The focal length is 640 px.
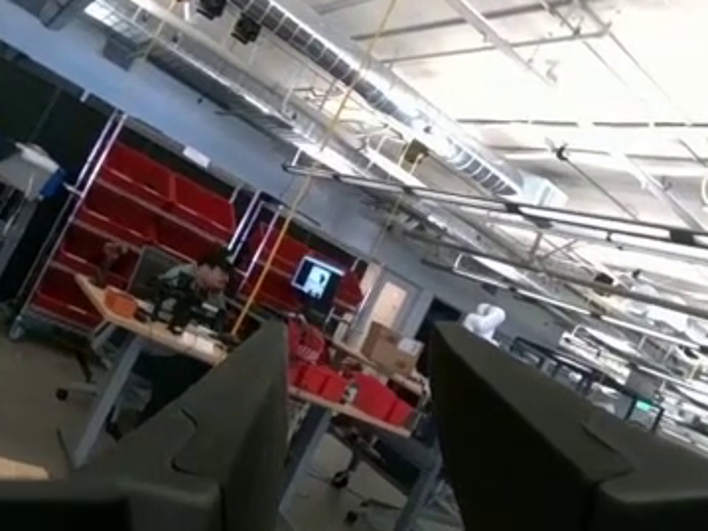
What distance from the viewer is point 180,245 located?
454.7 cm

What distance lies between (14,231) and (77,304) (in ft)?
2.155

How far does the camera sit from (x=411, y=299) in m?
5.456

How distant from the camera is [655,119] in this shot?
3.910m

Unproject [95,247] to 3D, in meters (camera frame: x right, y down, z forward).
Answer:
(-1.822, -0.124, 4.311)

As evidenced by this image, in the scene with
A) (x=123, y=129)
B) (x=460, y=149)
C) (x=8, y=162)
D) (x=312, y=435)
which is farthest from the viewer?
(x=460, y=149)

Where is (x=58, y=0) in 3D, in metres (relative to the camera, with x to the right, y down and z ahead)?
(-2.130, -1.901, 4.295)

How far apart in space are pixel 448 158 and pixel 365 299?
4.292ft

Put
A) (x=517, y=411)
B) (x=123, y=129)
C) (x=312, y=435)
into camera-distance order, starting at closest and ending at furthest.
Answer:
(x=517, y=411)
(x=312, y=435)
(x=123, y=129)

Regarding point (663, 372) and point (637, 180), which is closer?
point (637, 180)

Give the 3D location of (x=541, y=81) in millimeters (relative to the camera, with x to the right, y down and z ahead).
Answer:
(1184, -1177, 4132)

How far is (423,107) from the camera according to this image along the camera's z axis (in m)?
4.844

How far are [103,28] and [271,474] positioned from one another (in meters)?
5.293

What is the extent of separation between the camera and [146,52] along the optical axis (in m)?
4.770

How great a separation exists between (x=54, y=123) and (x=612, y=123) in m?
3.796

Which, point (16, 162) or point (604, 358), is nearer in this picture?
point (16, 162)

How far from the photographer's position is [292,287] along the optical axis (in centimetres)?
465.3

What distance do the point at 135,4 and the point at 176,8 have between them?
1.020 feet

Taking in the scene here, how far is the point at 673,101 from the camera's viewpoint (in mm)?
3768

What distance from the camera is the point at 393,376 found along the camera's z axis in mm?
3579

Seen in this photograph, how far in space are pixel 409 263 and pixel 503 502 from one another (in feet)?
18.088

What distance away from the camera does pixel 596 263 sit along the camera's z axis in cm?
551.9

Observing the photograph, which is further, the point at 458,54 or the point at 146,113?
the point at 146,113
